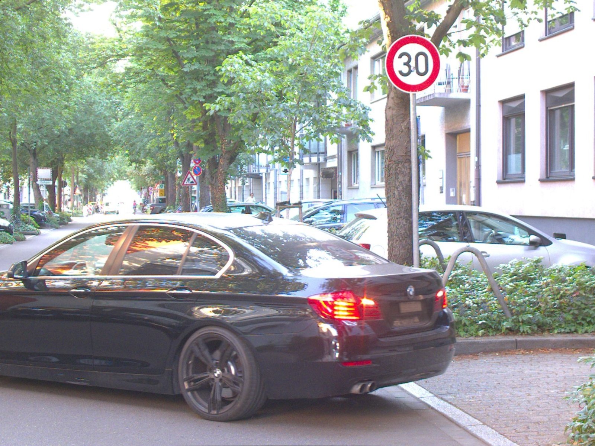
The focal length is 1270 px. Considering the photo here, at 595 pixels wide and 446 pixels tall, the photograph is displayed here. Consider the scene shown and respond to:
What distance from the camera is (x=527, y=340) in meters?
12.6

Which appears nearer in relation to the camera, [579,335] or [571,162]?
[579,335]

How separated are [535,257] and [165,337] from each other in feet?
26.3

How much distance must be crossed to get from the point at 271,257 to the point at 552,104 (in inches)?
767

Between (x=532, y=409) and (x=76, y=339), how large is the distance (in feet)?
11.3

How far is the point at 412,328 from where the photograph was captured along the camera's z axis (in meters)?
8.95

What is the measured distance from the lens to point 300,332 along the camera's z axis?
8463 mm

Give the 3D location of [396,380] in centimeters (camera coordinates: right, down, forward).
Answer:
(67, 106, 867)

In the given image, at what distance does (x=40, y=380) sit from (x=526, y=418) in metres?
3.76

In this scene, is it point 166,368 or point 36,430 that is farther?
point 166,368

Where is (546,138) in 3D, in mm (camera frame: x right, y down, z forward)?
(5425, -1839, 27809)

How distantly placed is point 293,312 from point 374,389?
75 cm

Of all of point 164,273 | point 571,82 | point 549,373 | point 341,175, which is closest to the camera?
point 164,273

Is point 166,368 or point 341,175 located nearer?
point 166,368

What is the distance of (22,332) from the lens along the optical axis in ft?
33.2

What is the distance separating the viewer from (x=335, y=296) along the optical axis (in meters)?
8.44

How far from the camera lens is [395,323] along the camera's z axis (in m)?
8.76

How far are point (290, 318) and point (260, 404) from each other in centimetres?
67

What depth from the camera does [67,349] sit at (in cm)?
992

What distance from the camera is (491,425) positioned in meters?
8.86

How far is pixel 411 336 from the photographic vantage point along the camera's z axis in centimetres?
886

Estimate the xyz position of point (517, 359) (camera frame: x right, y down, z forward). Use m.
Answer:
(2.11, 1.30, 12.28)

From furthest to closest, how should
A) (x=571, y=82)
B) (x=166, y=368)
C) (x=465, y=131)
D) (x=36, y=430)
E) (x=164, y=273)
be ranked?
(x=465, y=131)
(x=571, y=82)
(x=164, y=273)
(x=166, y=368)
(x=36, y=430)
